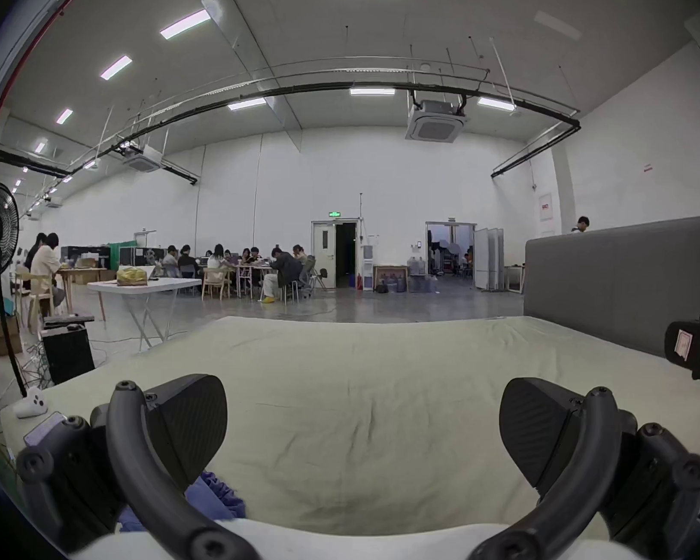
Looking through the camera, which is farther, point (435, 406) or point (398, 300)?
point (398, 300)

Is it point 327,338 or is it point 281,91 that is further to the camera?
point 281,91

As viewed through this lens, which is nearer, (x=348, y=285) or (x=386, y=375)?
(x=386, y=375)

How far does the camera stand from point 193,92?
410.6cm

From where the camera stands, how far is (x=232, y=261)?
5.595 metres

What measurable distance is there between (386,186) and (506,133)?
15.999 feet

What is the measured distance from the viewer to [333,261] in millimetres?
7506

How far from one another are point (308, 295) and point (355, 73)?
5566mm

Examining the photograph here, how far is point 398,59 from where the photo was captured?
3741 mm

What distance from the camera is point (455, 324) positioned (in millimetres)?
1300

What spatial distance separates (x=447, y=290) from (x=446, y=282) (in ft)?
3.323

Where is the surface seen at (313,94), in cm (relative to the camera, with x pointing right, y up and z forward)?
(-107.6, 496.7, 528.9)

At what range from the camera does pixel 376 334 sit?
118.8 centimetres

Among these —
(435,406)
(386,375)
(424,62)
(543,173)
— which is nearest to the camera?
(435,406)

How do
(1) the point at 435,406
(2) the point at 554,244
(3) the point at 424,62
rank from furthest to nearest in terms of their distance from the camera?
1. (3) the point at 424,62
2. (2) the point at 554,244
3. (1) the point at 435,406

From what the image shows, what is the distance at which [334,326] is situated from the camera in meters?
1.346

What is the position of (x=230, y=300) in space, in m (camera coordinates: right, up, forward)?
(-2.626, -0.479, 4.995)

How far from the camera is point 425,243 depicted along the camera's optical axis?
7.217m

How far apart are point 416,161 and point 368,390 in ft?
25.862

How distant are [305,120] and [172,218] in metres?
6.140

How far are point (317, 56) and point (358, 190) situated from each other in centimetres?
417.2

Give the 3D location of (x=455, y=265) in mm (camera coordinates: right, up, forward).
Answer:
(3606, 460, 7835)

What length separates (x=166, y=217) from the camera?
7634mm
